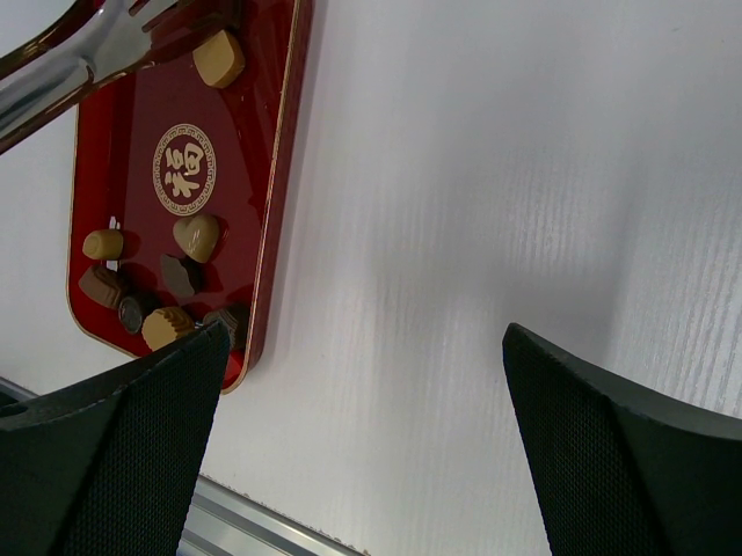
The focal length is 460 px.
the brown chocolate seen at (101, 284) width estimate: 2.2 cm
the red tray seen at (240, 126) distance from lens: 25.3 cm
